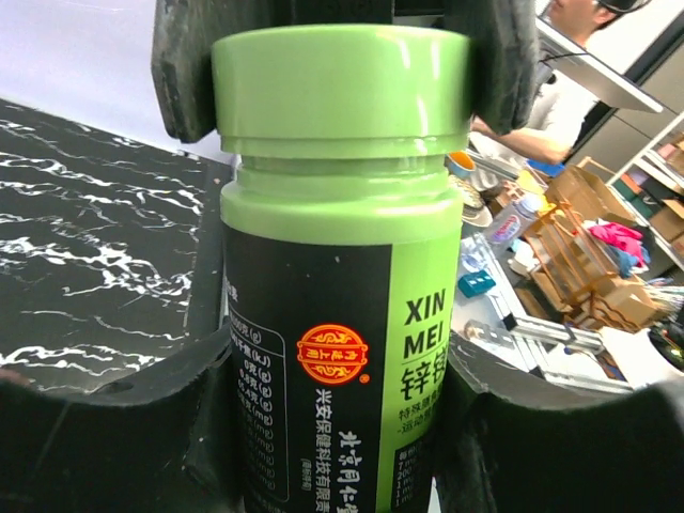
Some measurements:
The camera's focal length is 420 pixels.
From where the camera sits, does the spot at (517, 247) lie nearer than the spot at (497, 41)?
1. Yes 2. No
2.

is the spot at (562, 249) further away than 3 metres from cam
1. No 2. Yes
1.

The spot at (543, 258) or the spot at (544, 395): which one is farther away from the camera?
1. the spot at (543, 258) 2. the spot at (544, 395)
1.

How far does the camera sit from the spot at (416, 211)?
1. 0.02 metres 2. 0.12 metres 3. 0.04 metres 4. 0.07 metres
4.

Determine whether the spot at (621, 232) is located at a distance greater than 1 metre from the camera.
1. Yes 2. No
1.

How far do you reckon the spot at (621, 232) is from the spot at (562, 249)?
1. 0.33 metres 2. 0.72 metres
1.

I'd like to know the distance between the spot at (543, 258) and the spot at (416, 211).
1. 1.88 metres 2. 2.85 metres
2.

